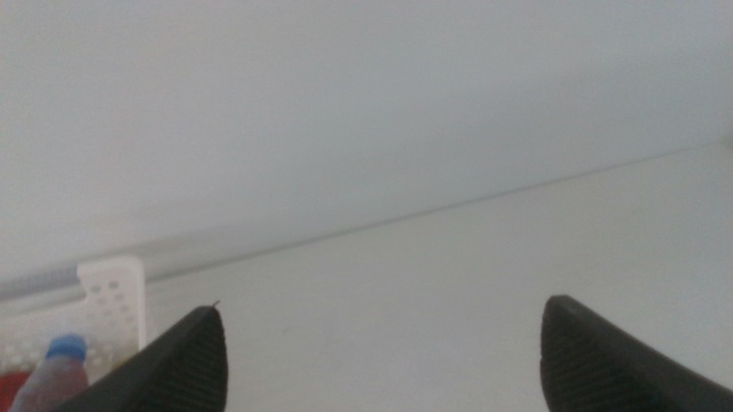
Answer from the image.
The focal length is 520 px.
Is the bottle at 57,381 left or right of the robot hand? left
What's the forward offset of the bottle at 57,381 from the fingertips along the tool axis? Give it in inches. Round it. approximately 10 inches
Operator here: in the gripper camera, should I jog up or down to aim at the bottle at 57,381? down
